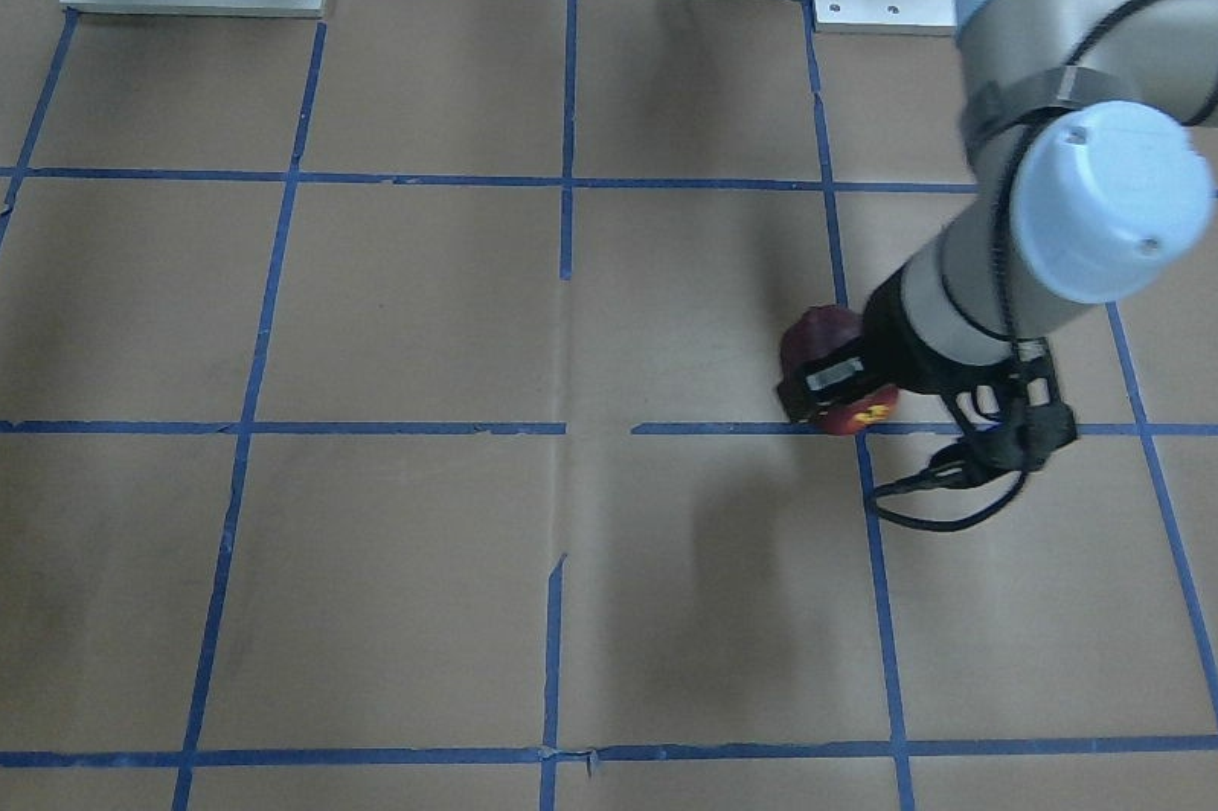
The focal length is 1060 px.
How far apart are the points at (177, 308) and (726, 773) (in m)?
0.570
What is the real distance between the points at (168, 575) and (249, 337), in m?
0.197
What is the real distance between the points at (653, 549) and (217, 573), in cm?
32.2
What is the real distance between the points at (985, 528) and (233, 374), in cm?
61.1
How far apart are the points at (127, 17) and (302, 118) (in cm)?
22.1
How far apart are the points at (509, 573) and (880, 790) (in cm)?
30.1
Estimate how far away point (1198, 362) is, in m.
0.907
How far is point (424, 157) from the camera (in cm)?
97.9
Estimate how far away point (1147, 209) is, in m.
0.430
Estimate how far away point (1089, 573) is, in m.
0.812
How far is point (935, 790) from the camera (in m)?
0.737
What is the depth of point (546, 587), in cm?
79.2
